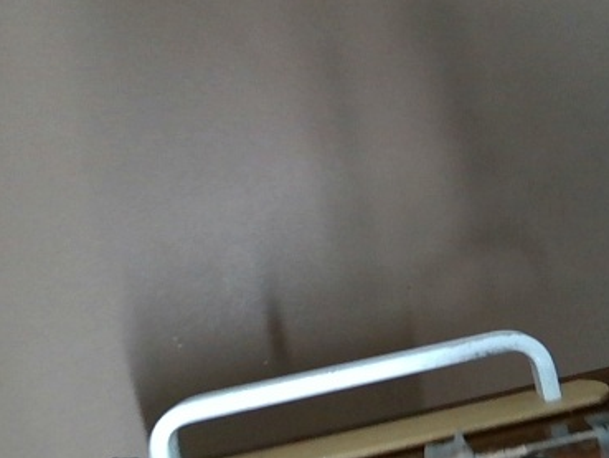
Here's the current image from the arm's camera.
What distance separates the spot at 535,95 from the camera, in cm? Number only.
38.4
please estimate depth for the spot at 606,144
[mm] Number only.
382
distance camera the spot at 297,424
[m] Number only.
0.408
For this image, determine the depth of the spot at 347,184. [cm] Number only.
39.7
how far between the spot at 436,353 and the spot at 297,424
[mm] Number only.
172
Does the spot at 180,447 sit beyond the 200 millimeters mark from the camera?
Yes
